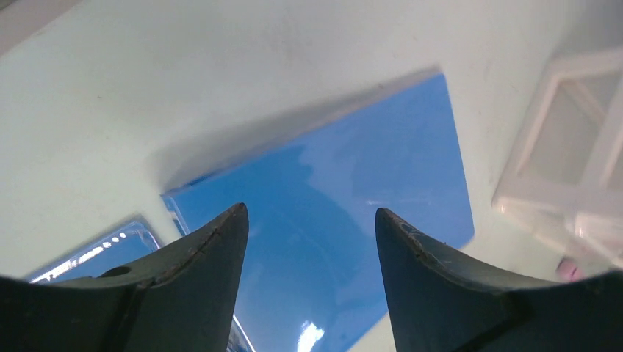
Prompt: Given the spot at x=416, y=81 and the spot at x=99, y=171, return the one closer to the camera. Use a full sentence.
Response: Looking at the spot at x=416, y=81 and the spot at x=99, y=171, what sits nearer the lens is the spot at x=99, y=171.

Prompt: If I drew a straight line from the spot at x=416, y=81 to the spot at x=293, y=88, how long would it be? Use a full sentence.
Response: The distance of the spot at x=416, y=81 from the spot at x=293, y=88 is about 106 mm.

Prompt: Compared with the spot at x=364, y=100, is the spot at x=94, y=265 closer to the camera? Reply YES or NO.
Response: YES

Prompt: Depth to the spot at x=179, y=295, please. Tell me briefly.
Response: The depth of the spot at x=179, y=295 is 75 mm.

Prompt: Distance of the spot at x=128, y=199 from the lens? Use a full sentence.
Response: Along the camera's viewing axis, the spot at x=128, y=199 is 174 mm out.

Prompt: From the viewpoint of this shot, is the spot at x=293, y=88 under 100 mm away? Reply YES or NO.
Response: NO

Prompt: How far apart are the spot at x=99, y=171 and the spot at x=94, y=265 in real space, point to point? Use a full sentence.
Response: The estimated distance from the spot at x=94, y=265 to the spot at x=99, y=171 is 51 mm.

